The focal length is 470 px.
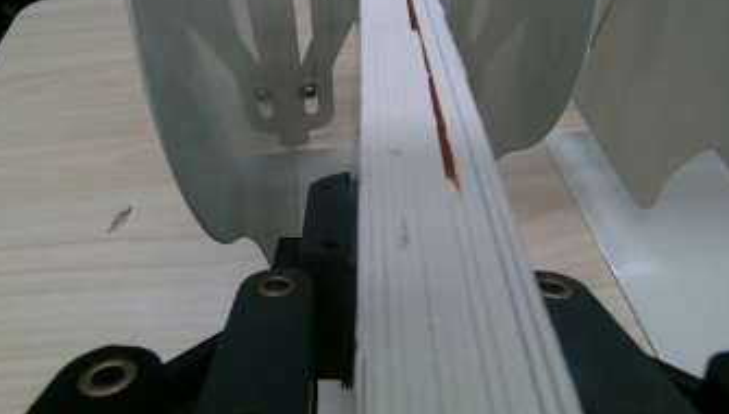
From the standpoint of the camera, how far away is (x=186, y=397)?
7.0 cm

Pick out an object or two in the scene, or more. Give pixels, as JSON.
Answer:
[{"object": "thin white book", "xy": [429, 201]}]

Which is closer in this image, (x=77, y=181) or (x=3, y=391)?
(x=3, y=391)

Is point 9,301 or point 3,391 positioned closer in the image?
point 3,391

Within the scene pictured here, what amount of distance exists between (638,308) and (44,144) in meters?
0.302

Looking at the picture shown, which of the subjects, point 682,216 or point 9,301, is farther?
point 682,216

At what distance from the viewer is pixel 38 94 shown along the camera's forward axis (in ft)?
0.901

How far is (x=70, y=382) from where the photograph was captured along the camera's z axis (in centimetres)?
6.0

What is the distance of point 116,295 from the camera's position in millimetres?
199

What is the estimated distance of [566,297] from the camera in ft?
0.250

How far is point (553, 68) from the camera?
11.8 centimetres

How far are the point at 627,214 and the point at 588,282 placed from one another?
46 millimetres

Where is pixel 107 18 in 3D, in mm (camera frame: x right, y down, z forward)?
(-183, -134, 323)

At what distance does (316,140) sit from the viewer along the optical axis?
24.6 centimetres

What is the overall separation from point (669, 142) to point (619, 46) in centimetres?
5.1

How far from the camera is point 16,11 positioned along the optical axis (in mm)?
1104

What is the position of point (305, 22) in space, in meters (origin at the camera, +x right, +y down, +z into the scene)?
(-0.038, -0.120, 0.302)

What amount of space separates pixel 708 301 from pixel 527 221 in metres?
0.078
